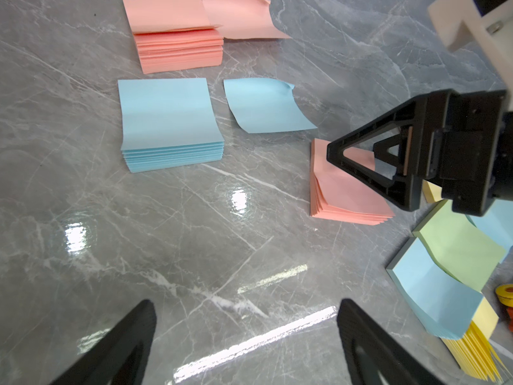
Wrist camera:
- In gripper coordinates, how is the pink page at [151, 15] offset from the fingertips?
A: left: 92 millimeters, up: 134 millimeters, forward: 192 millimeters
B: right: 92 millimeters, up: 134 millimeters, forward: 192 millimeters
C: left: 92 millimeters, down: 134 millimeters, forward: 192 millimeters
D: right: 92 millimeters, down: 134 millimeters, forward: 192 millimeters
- A
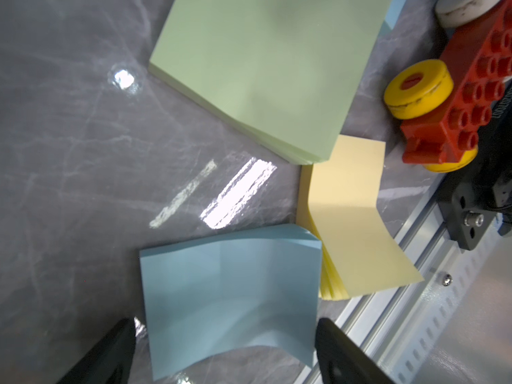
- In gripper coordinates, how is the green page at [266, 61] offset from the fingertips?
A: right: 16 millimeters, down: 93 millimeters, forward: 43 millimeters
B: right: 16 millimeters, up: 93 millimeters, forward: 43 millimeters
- B
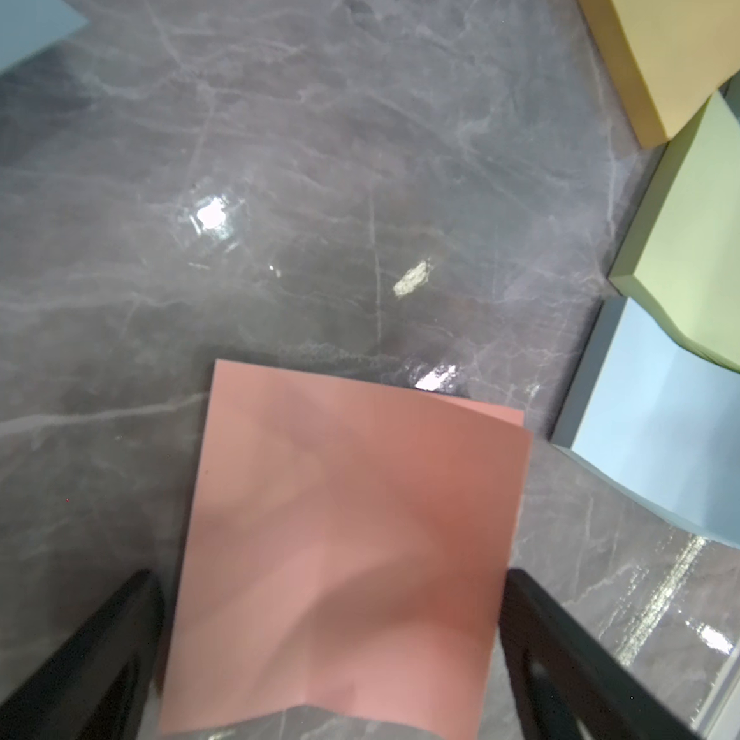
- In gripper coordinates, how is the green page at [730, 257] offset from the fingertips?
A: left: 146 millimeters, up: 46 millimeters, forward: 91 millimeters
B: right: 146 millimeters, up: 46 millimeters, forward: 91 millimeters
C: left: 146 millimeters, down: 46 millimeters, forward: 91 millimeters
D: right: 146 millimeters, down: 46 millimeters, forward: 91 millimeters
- B
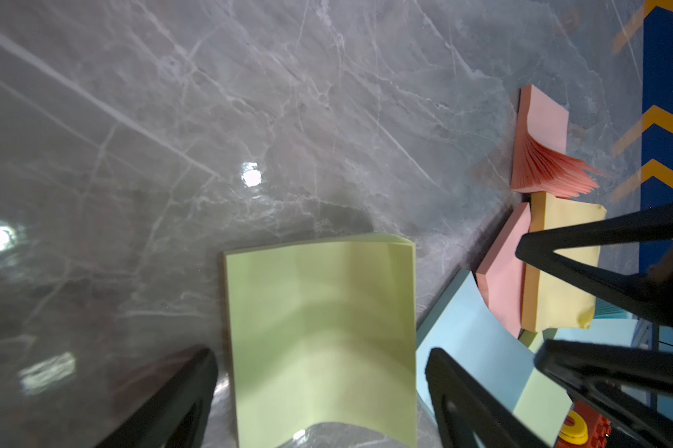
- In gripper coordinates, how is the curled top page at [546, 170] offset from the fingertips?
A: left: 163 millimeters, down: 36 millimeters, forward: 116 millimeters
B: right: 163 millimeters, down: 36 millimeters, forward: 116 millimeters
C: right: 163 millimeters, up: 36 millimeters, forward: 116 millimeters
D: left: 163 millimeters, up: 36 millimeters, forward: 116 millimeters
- C
